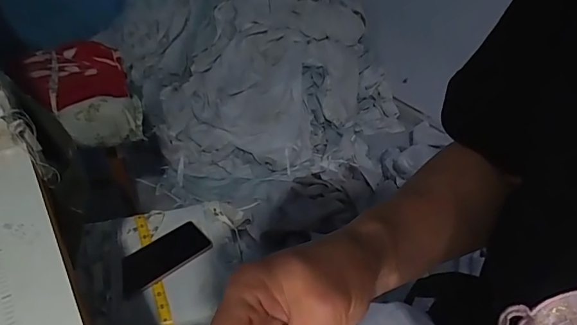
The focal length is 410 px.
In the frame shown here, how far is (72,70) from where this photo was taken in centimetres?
119.3

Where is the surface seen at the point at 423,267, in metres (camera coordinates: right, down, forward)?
(0.100, 0.077, 0.302)

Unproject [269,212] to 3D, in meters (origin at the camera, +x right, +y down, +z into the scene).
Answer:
(-0.063, 0.167, 1.358)

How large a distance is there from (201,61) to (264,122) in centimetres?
42.0

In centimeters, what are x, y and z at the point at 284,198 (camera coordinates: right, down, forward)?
(-1.2, 12.3, 141.0)

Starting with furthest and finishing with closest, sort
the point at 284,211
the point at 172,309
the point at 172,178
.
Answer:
the point at 172,178 → the point at 284,211 → the point at 172,309

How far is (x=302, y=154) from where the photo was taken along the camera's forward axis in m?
1.644

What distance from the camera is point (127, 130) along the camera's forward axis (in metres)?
1.029

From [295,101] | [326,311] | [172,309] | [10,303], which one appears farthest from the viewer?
[295,101]

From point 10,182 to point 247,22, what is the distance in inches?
59.80

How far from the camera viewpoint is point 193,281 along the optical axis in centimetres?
68.2

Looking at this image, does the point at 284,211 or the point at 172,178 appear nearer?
the point at 284,211

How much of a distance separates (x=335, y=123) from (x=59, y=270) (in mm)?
1529

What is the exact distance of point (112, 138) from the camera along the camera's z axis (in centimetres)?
108.1

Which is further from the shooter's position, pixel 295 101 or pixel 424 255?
pixel 295 101

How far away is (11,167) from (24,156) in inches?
0.78

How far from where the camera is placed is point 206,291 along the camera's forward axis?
2.183 ft

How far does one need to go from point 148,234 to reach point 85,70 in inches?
27.32

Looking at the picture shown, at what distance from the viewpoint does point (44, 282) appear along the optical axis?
30.5cm

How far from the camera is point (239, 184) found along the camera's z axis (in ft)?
5.077

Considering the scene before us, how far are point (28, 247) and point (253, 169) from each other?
1271 millimetres

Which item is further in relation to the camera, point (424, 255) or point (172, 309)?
point (172, 309)

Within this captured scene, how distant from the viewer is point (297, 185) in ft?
4.911
